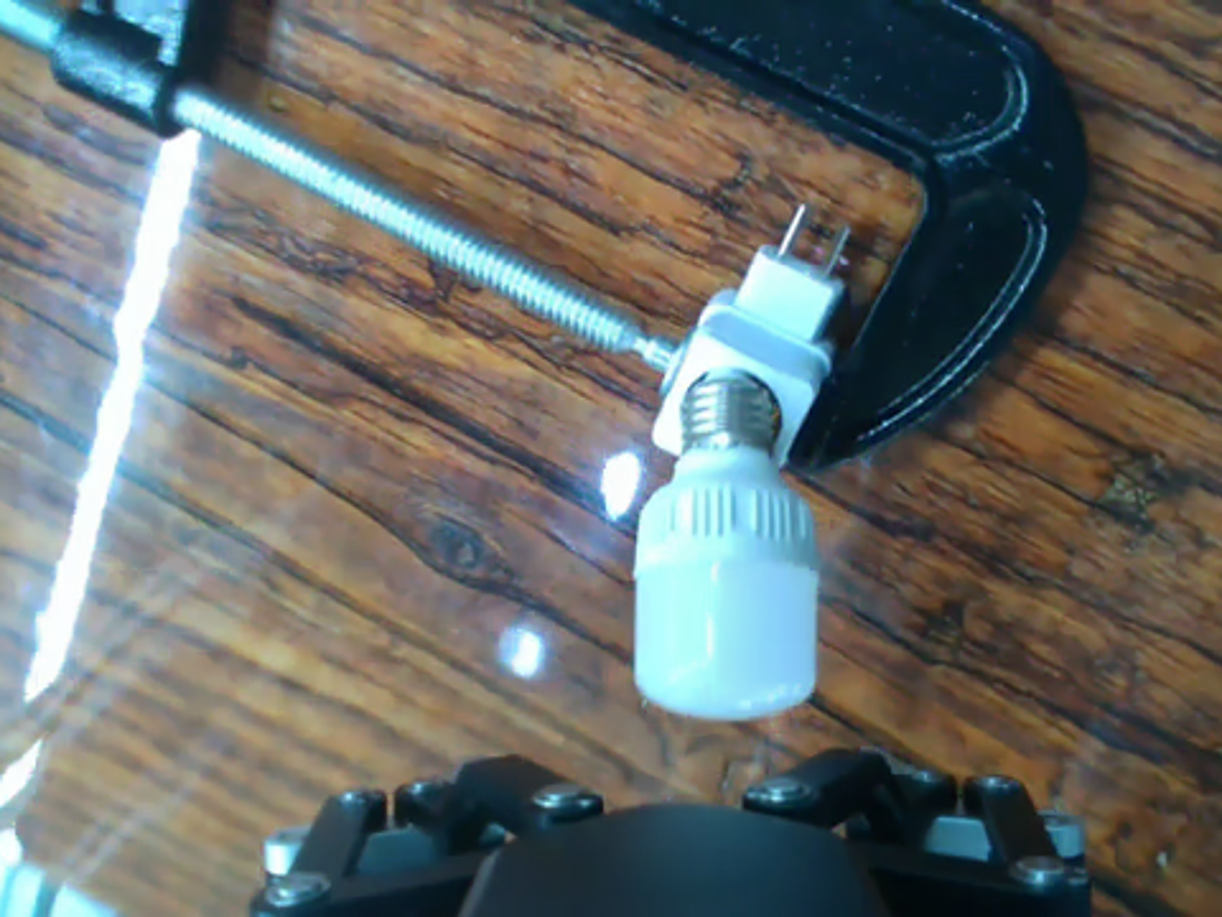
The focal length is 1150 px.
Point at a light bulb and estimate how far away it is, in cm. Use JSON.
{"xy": [724, 526], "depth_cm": 29.1}
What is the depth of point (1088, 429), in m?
0.354
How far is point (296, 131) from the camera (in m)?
0.357
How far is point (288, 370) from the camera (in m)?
0.412
